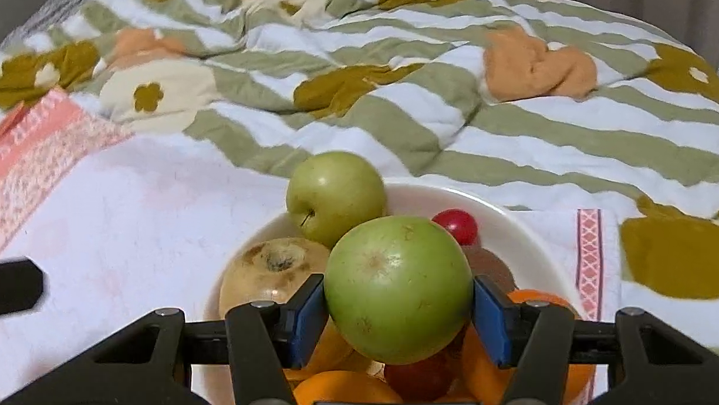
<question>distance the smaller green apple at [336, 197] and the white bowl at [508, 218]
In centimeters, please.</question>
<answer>It's about 10 cm.</answer>
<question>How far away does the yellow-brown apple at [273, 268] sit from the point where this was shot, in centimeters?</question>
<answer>Close to 19 cm.</answer>
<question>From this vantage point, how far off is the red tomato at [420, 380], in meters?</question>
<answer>0.17 m, roughly.</answer>
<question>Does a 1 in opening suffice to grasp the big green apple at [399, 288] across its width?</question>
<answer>no</answer>
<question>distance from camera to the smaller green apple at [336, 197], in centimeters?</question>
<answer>The camera is 22 cm from the smaller green apple at [336, 197].</answer>
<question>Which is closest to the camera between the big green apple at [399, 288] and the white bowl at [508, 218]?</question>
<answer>The big green apple is nearer the lens.</answer>
